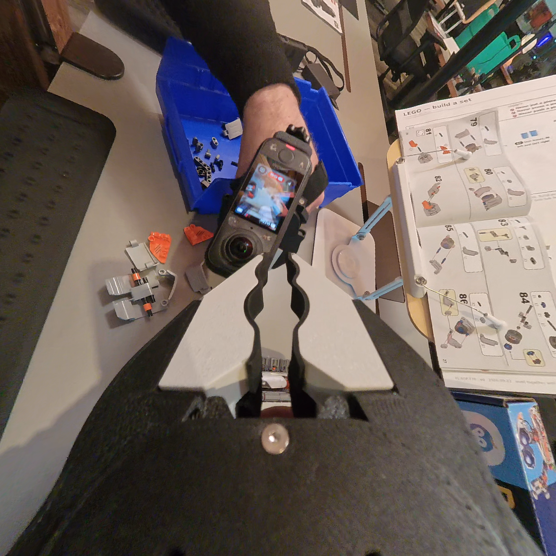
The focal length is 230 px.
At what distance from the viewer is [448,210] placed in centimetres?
31.0

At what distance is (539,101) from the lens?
13.16 inches

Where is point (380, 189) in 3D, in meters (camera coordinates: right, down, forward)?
(0.283, -0.244, 0.642)

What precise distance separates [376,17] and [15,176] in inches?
193.42

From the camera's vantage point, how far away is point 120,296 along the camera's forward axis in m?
0.282

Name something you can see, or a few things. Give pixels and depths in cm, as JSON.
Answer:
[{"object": "instruction booklet", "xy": [481, 225], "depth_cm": 29.5}, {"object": "blue bin", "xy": [192, 90], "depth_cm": 36.6}]

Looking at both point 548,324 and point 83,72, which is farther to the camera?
point 83,72

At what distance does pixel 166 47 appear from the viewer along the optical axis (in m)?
0.310

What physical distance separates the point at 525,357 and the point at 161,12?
705 millimetres

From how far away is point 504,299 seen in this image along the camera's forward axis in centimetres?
26.5

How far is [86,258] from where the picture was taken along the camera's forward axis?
275mm

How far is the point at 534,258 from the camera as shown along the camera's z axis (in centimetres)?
26.8

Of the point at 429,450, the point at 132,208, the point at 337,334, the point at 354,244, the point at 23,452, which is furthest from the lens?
the point at 354,244

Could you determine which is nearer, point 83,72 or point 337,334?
point 337,334

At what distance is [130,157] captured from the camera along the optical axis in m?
0.334

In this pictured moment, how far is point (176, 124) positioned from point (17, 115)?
0.168 m

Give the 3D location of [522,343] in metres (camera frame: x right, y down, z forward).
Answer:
(0.260, 0.069, 0.248)

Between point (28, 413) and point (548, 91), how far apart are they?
748 millimetres
